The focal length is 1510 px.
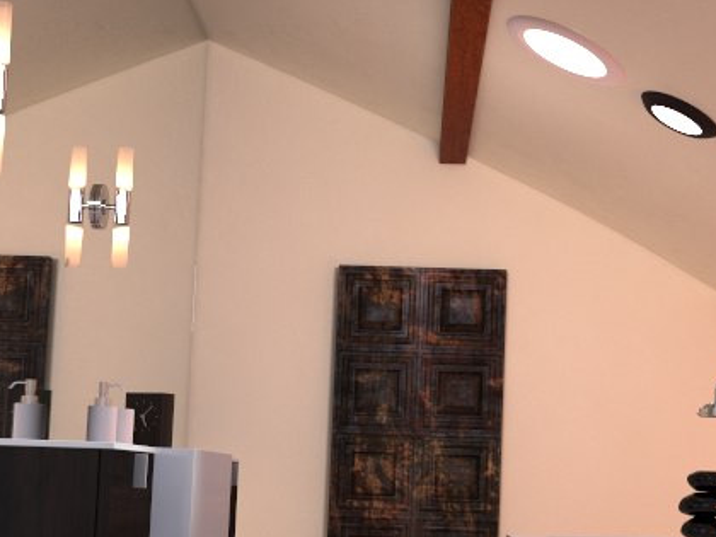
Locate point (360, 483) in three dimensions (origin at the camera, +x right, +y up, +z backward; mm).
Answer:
(10, -811, -5665)

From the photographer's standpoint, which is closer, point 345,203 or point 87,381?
point 87,381

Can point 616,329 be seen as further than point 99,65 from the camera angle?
Yes

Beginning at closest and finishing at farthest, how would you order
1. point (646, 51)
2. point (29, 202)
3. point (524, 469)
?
point (29, 202) < point (646, 51) < point (524, 469)

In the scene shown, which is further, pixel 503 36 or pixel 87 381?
pixel 503 36

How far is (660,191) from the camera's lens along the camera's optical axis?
4969 mm

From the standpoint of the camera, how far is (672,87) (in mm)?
3974

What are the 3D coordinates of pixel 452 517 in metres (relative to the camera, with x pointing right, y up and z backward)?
(0.36, -0.94, -5.64)

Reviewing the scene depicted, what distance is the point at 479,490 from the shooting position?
18.5ft

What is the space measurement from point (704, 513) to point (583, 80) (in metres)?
1.28

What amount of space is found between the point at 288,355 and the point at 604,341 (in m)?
1.21

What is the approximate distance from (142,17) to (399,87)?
110 centimetres

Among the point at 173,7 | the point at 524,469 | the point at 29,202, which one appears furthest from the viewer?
the point at 524,469

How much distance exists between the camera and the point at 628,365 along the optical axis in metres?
5.76

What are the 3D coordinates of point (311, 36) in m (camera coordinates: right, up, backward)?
(-0.16, 0.80, -5.30)

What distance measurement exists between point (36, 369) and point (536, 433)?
2.69 m

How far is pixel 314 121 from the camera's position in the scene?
5.97 metres

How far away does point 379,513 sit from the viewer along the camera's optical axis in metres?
5.65

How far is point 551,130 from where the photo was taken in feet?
16.3

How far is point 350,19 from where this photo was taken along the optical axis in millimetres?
4866

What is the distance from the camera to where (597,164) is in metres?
5.08

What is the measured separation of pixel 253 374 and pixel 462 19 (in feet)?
7.01

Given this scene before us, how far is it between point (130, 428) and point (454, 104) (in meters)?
1.73
